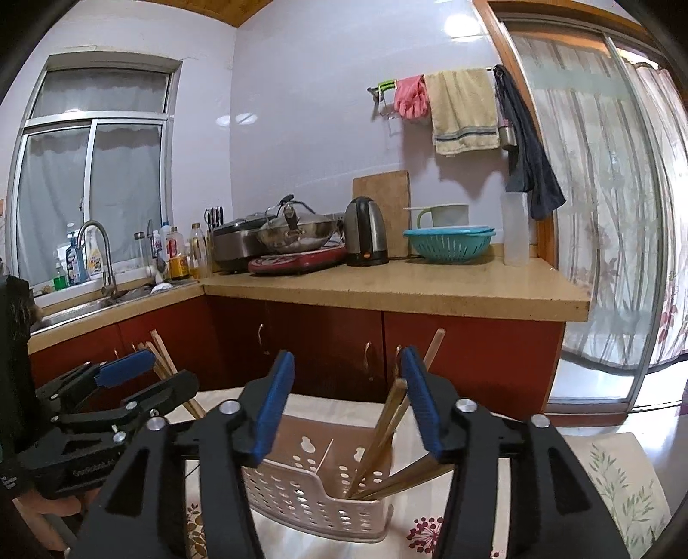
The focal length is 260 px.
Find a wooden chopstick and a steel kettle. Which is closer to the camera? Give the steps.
Wooden chopstick: at (373, 453), depth ≈ 20.1 cm
Steel kettle: at (364, 224), depth ≈ 81.8 cm
Compare the depths: 20.1 < 81.8
Closer: wooden chopstick
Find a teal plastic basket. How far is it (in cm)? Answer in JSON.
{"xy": [435, 243], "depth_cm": 73.5}
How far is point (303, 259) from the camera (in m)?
0.823
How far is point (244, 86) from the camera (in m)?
1.334
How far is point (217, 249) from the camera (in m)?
1.053
